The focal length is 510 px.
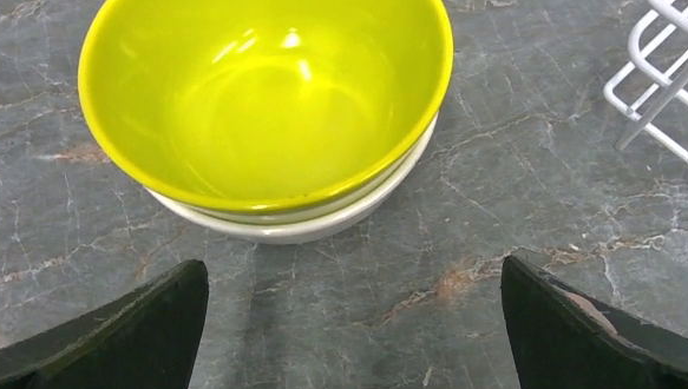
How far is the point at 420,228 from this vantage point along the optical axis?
20.7 cm

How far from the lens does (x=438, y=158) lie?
0.218 m

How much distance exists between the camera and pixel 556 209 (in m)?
0.207

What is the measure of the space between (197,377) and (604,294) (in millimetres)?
158

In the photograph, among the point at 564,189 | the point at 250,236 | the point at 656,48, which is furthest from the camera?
the point at 656,48

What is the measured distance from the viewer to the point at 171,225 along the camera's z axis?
0.212 meters

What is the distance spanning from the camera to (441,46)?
0.154 metres

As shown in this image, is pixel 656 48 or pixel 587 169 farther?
pixel 656 48

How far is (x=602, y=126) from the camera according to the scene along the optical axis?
22.1cm

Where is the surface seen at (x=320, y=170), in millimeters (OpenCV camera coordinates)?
(-9, -9, 198)

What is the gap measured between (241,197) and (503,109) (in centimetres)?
12.1

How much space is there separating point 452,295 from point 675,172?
111 mm

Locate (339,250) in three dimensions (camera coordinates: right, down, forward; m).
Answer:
(-0.002, 0.023, 0.205)

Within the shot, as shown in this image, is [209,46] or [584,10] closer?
[209,46]

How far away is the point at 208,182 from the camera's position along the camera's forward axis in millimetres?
192

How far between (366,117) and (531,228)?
8.1 centimetres

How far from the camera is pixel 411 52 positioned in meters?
0.176

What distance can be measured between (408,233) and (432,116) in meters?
0.074

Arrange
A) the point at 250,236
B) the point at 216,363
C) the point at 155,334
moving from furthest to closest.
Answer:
the point at 216,363
the point at 250,236
the point at 155,334

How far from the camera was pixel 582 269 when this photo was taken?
0.198m

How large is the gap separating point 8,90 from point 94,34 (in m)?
0.112

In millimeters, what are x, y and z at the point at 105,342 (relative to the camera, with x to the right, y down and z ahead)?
(-42, 26, 90)

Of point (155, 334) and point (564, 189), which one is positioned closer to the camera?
point (155, 334)
